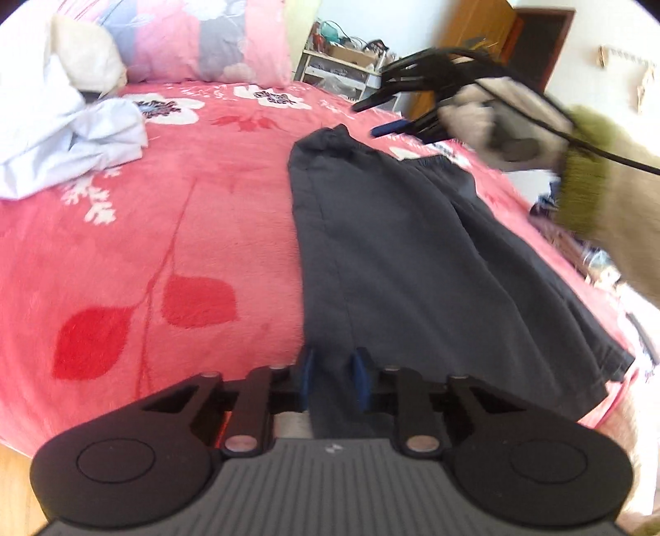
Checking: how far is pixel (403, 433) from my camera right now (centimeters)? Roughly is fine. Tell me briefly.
From where the picture was taken, pixel (403, 433) is about 6 centimetres away.
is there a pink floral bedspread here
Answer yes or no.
yes
